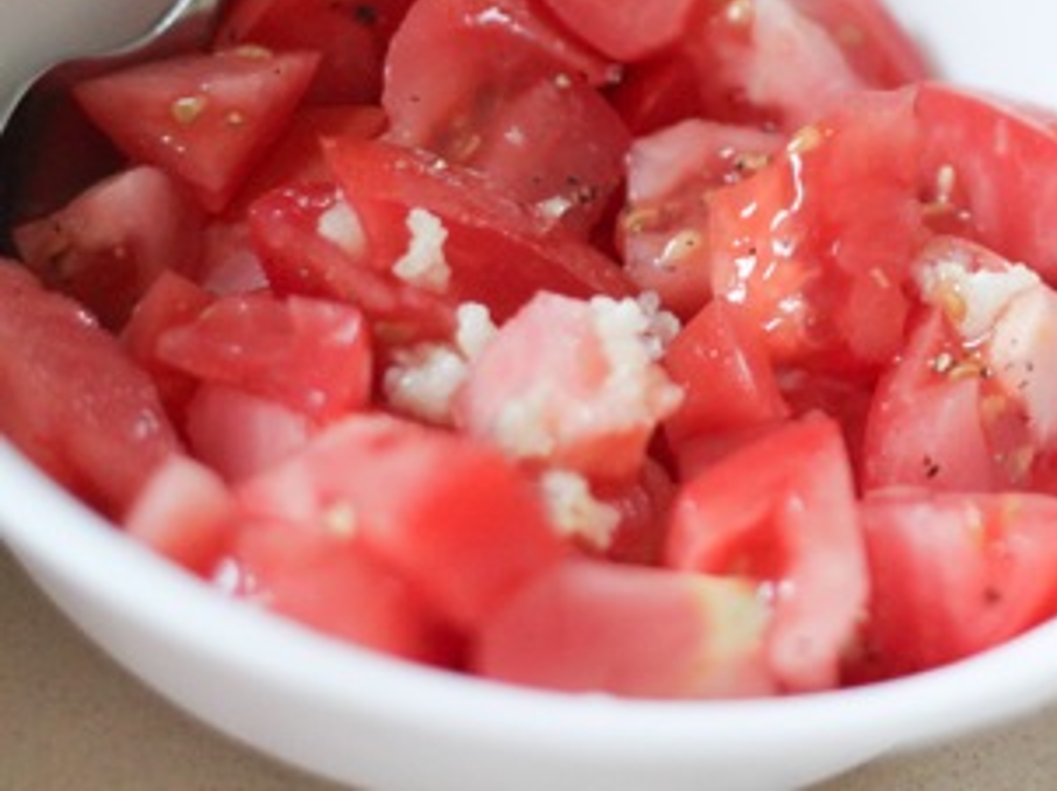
Work out how far pixel (54, 330) is from the camera's viewpoint. Use m.
0.428 m
Work out how far the chopped tomato at (418, 509) is from the camera's viewpoint. Use m.
0.405 m
Work out how far pixel (610, 435) is from the camera's viewpoint. Use m.
0.427 m
Work out how far pixel (407, 267) is from the camera's viewpoint. Use m.
0.439 m
Work out how far pixel (887, 12) is from the camera's viewpoint. Use m.
0.505 m
What's the straight distance from pixel (54, 330) over to the chopped tomato at (418, 509)? Use m.
0.049 m
What is the true 3D distance from pixel (407, 267) to pixel (610, 435)? Use m.
0.031 m
